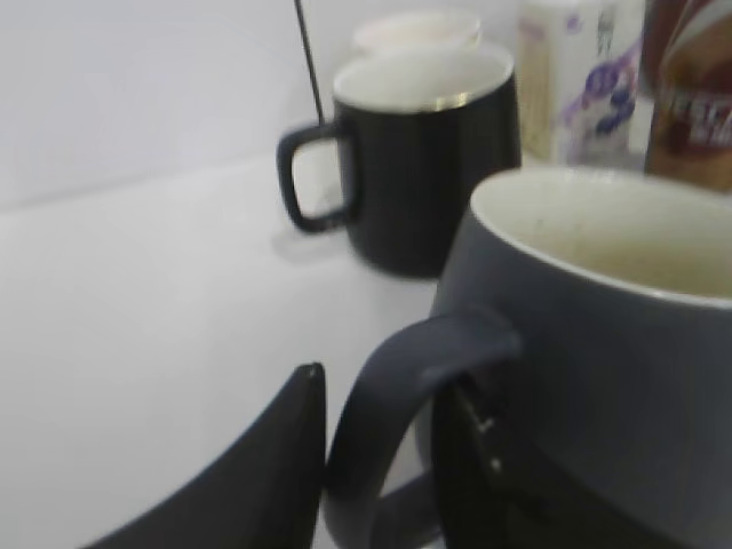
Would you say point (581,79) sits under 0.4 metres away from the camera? yes
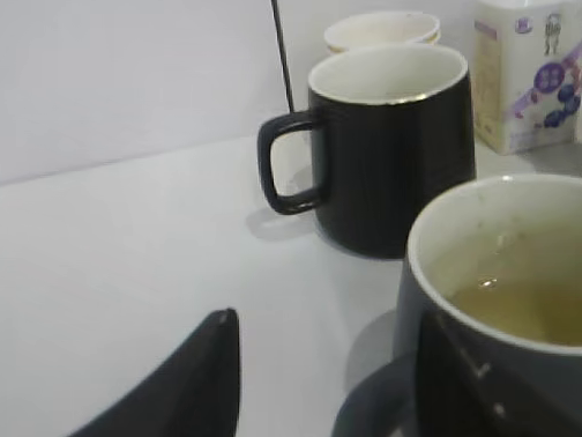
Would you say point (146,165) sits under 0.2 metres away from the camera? no
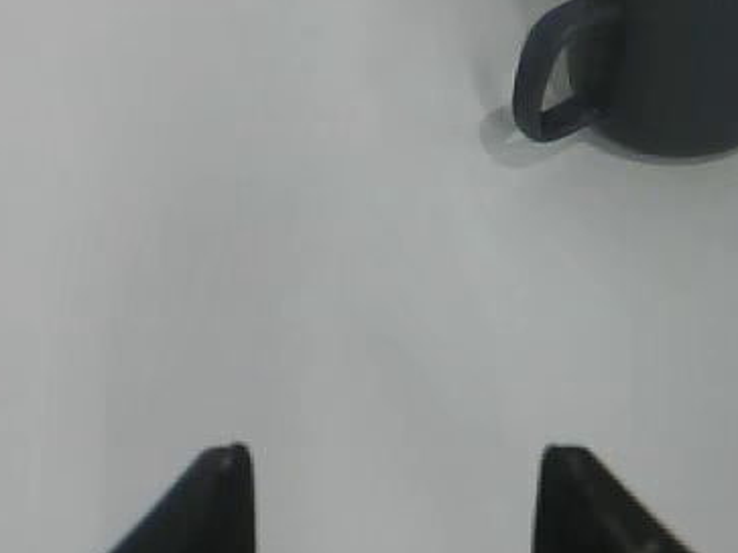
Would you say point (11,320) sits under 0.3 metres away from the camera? no
